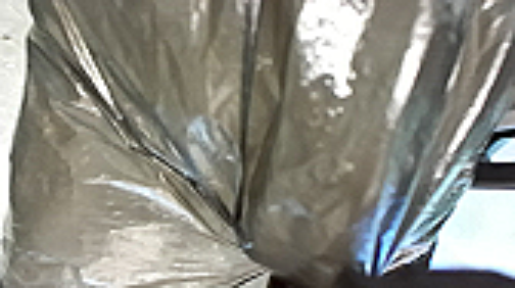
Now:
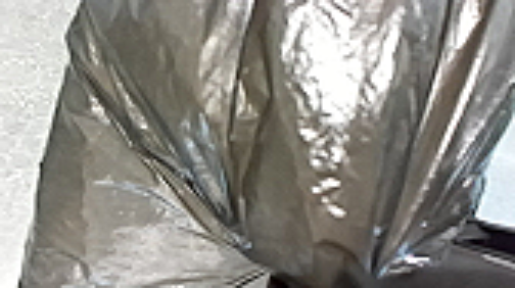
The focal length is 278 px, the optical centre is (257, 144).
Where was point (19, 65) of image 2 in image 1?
out of view
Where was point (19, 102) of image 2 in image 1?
out of view
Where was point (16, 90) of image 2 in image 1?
out of view
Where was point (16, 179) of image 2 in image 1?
out of view
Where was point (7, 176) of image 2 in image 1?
out of view
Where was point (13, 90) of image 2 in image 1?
out of view
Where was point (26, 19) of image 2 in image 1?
out of view
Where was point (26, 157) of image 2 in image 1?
out of view
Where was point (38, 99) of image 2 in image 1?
out of view
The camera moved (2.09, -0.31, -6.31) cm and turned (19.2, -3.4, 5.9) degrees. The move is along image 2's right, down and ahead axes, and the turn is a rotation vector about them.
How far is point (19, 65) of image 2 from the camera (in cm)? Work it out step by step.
In image 1: out of view, so can't triangulate
Depth by eye ≈ 60.3 cm
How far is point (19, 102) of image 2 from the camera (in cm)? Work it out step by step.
In image 1: out of view, so can't triangulate
Depth by eye ≈ 60.6 cm
